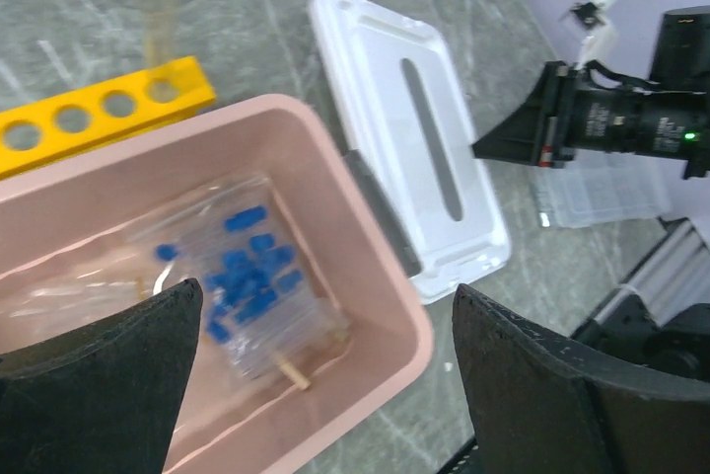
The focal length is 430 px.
<question>In this wrist-cam shot, is the tan wooden clamp at pixel x=297, y=372 on the left or the right side of the fingers?</question>
<answer>left</answer>
<question>How far away does the yellow test-tube rack at pixel x=54, y=118 sit from the point where this was shot?</question>
<answer>28.8 centimeters</answer>
<question>Along the approach direction, how far is the pink bin at pixel x=75, y=212 past the fingertips?</question>
<answer>10.2 centimeters</answer>
<question>Compared with the jaws, is the yellow test-tube rack at pixel x=54, y=118 on the left or the right?</question>
<answer>left</answer>
<question>Relative to where the hand is now, is the pink bin at pixel x=75, y=212 left or right?</question>
<answer>left</answer>
